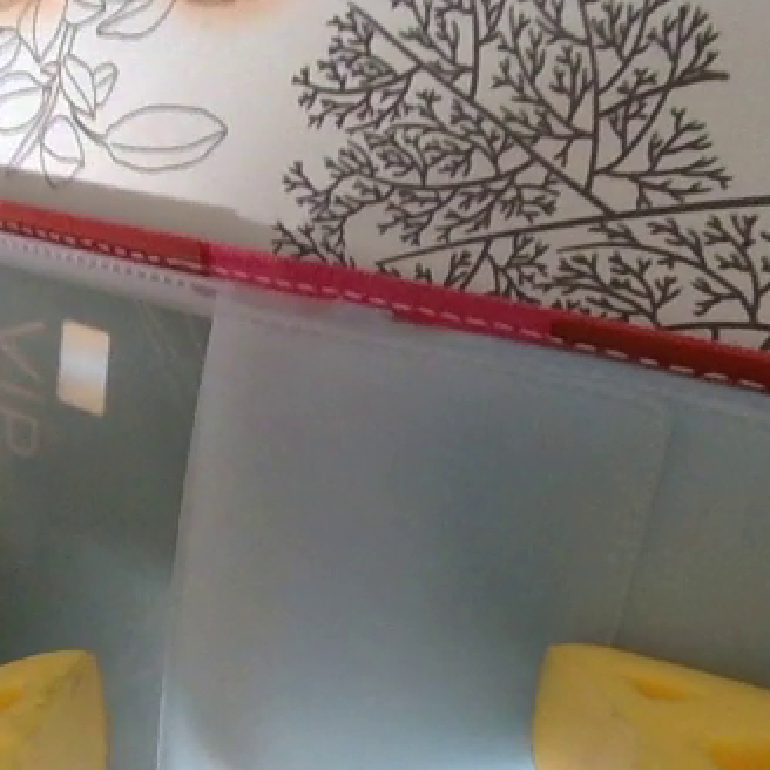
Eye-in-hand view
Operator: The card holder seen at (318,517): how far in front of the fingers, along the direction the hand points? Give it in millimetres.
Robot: 14 mm
